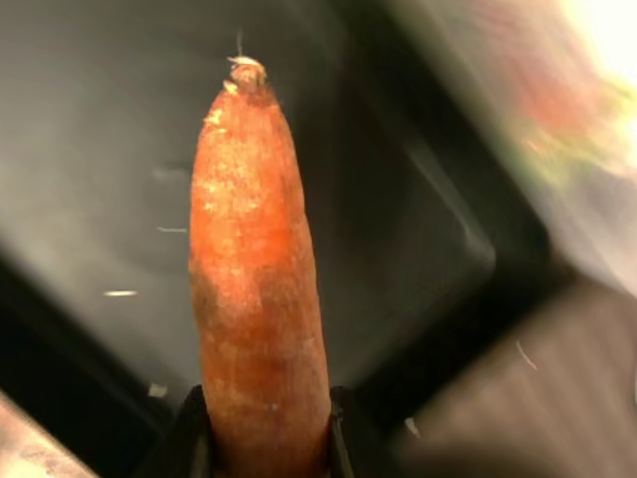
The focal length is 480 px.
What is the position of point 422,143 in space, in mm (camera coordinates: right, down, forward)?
(44, -41, 214)

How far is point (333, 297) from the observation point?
0.719 feet

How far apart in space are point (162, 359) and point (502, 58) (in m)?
0.197

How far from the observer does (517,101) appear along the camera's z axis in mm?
222

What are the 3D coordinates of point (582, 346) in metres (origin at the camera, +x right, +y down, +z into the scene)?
(0.134, 0.055, 0.261)

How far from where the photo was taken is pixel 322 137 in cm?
20.4

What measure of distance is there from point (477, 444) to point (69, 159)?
23.8 cm

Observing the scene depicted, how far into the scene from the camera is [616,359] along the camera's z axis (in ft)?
0.882

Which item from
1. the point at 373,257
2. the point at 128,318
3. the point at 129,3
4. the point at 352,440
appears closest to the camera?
the point at 352,440

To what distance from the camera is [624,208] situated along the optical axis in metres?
0.242

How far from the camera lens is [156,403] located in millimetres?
209

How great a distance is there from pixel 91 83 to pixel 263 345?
15.2 cm

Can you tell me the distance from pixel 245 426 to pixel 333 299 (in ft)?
0.480

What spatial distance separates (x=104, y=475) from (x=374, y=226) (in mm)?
166

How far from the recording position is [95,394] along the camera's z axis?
200 mm

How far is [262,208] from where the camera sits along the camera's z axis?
75 mm

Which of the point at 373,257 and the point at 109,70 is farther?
the point at 373,257

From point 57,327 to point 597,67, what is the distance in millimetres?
260

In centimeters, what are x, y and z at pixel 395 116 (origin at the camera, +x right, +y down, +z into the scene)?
(3.2, -5.2, 21.0)

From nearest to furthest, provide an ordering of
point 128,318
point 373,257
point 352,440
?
point 352,440 → point 128,318 → point 373,257

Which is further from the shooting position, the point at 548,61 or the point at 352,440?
the point at 548,61

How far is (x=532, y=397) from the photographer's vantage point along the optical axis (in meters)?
0.260
